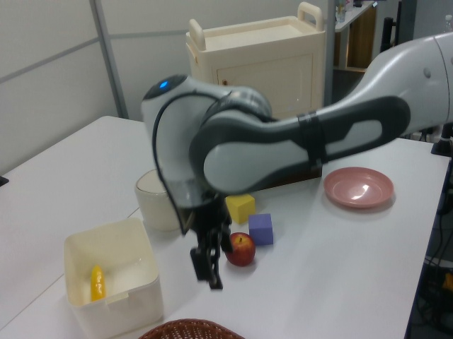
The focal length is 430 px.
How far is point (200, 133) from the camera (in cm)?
50.9
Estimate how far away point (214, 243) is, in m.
0.698
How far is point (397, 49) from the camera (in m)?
0.531
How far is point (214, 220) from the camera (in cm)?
66.9
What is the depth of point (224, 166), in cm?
49.7
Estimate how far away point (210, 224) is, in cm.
66.9
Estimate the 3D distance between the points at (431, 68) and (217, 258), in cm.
41.1
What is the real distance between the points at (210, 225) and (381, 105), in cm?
31.5
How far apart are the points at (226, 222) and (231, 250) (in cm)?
5.5
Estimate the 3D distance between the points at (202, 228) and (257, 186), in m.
0.177
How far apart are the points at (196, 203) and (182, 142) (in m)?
0.102
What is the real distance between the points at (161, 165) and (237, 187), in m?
0.164
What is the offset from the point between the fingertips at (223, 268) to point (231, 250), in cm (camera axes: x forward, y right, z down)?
3.1, 1.5, -2.5
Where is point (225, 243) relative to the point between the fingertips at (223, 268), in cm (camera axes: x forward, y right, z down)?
2.5, 0.4, -4.0
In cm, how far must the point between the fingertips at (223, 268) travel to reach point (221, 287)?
5.0
